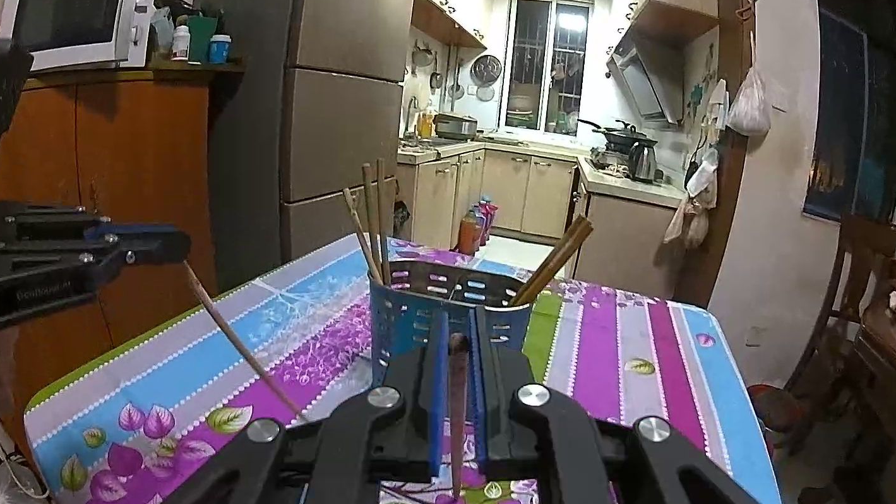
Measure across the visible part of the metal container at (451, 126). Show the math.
True size: about 34.5 cm
Edge pixels: (434, 124), (476, 128)
Size in pixels = sqrt((476 - 434)^2 + (128 - 124)^2) = 42 px
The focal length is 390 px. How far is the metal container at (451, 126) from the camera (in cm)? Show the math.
Depth = focal length * true size / size in pixels = 390 * 34.5 / 42 = 320.4 cm
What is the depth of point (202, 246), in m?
0.95
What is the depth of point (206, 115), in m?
0.87
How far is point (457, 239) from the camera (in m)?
2.88
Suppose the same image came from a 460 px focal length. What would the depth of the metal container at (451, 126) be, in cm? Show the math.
Depth = focal length * true size / size in pixels = 460 * 34.5 / 42 = 377.9 cm
